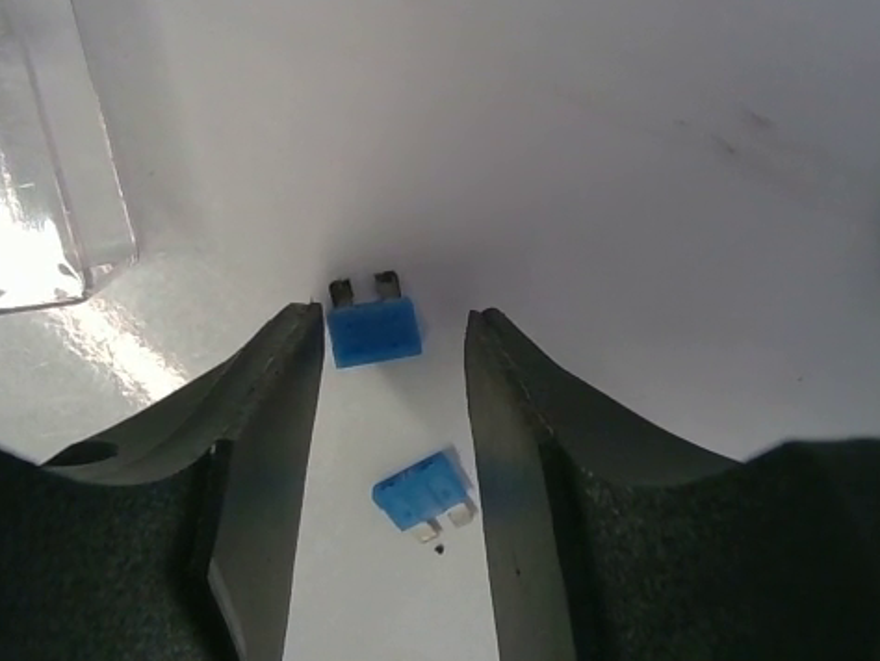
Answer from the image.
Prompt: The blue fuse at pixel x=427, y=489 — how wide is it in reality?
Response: 1.9 cm

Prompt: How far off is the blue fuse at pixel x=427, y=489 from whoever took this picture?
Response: 16.8 cm

